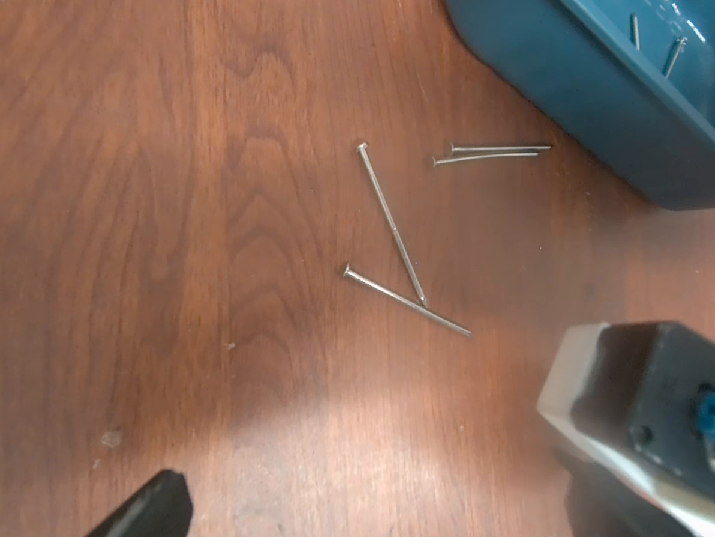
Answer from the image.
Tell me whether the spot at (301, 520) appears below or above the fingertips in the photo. Below
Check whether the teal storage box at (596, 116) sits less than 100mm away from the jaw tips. No
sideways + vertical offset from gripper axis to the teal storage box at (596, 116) 108mm right / 50mm up
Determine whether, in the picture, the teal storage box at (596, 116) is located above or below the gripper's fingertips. Above
